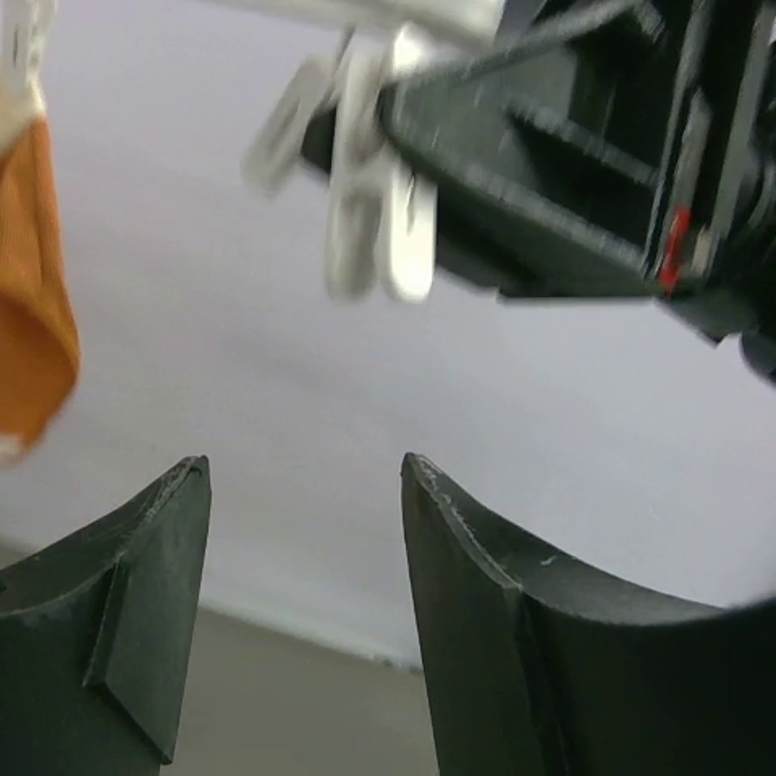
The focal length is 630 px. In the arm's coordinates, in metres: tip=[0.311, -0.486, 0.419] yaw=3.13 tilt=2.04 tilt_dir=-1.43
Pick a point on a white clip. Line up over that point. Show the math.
White clip: pixel (372, 178)
Where the gripper would land: (303, 470)
Gap right in the image ~ -0.005 m, after correcting for the viewing angle (in raw pixels, the point is right of the landing spot)
Gap up in the image ~ 0.003 m
Image right, in the arm's axes = (cos(yaw), sin(yaw)) = (cos(3.13), sin(3.13)) = (-1.000, 0.012)
Image up, in the arm's axes = (-sin(yaw), cos(yaw)) = (-0.012, -1.000)
Move = gap right * image right + gap up * image up = -0.005 * (-1.000, 0.012) + 0.003 * (-0.012, -1.000) = (0.005, -0.003) m
Target = tip + move = (0.311, -0.486) + (0.005, -0.003) = (0.316, -0.489) m
Distance to move = sqrt(0.005**2 + (-0.003)**2) = 0.006 m
Lined up to begin with (within 0.02 m)? 0.006 < 0.02, so yes
